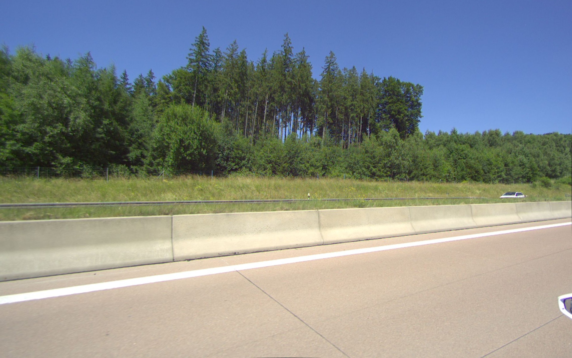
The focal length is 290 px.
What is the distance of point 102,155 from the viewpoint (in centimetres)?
3207

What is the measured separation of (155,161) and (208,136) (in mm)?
6615

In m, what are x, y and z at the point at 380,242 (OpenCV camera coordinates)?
(2.24, 1.43, 7.09)

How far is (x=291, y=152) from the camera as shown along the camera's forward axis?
46.2 m

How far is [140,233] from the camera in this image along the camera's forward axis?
212 inches

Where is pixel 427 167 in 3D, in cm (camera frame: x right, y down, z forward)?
(2939, -281, 6188)

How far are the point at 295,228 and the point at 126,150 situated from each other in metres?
33.4

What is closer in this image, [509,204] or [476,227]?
[476,227]

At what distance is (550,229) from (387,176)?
47.0m

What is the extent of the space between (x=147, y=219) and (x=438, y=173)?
225ft

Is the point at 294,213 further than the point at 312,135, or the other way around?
the point at 312,135

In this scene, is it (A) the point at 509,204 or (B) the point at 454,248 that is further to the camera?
(A) the point at 509,204

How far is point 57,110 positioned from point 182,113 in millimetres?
12062

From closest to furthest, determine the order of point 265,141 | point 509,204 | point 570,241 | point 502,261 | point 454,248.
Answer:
point 502,261, point 454,248, point 570,241, point 509,204, point 265,141

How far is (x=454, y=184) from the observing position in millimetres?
53099

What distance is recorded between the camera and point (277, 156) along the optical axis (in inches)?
1702

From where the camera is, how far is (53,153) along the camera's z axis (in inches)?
1080

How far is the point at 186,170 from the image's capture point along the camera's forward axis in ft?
113

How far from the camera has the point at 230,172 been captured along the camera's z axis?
127ft

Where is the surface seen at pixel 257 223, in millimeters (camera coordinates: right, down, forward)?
(-687, 906, 6549)

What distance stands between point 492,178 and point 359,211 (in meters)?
83.0

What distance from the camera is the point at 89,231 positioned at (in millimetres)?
4966

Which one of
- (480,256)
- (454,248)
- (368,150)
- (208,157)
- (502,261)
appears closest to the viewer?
(502,261)
